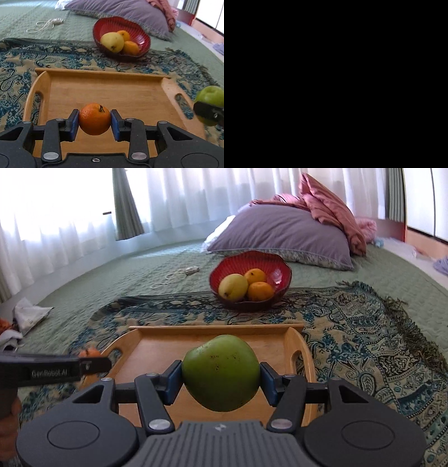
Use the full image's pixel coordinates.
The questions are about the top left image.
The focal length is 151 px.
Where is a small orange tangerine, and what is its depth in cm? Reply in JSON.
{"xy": [95, 119], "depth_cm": 13.0}
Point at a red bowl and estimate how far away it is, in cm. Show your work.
Pixel: (137, 34)
Endpoints: (93, 28), (148, 50)
Apparent size = √((148 - 93)² + (50 - 28)²) = 59 px
Physical size ≈ 21.2 cm
Depth = focal length · physical size / apparent size = 151 · 21.2 / 59 = 54.3 cm
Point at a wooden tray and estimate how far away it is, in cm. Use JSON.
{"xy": [117, 88], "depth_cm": 35.9}
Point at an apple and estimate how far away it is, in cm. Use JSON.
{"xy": [212, 97], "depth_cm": 15.0}
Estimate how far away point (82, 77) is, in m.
0.37
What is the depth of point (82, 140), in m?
0.24
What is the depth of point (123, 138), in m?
0.10
